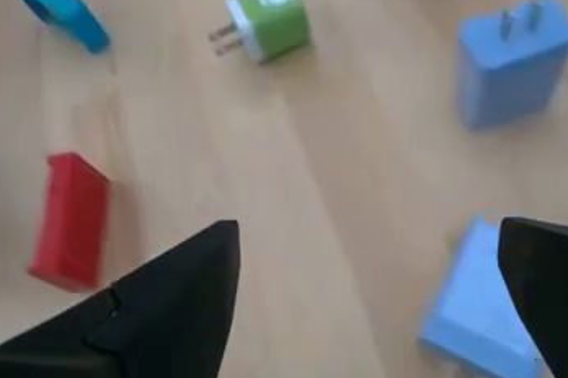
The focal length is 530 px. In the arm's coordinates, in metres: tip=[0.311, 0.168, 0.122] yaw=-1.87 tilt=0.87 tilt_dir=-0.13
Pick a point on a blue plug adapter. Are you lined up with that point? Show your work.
Blue plug adapter: pixel (479, 312)
Where the gripper would land if lowered vertically: (414, 344)
Error right in the image ≈ 0.027 m
Error up in the image ≈ 0.007 m
Image right, in the arm's axes = (cos(yaw), sin(yaw)) = (cos(-1.87), sin(-1.87)) = (-0.295, -0.956)
Image up, in the arm's axes = (-sin(yaw), cos(yaw)) = (0.956, -0.295)
Move = error right × image right + error up × image up = 0.027 × (-0.295, -0.956) + 0.007 × (0.956, -0.295) = (-0.001, -0.028) m
Goal = tip + move = (0.311, 0.168) + (-0.001, -0.028) = (0.310, 0.140) m
Length of the move = √((-0.001)² + (-0.028)²) = 0.028 m
Lined up (within 0.02 m)? 0.028 ≥ 0.02, so no
